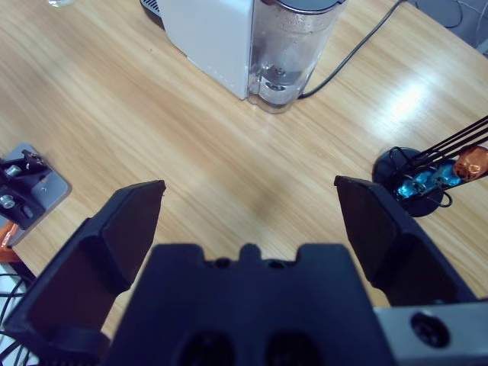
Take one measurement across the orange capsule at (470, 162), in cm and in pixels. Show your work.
Real size ≈ 3.3 cm
Edges: (470, 148), (470, 181)
Size in pixels = 181 - 148 = 33 px
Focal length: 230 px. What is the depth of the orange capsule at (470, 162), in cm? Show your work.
Distance = focal length · real size / size in pixels = 230 · 3.3 / 33 = 23.0 cm
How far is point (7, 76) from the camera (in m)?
0.357
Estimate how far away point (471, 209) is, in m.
0.348
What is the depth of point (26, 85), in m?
0.354
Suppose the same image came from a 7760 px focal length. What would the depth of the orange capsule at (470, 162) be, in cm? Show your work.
Distance = focal length · real size / size in pixels = 7760 · 3.3 / 33 = 776.0 cm
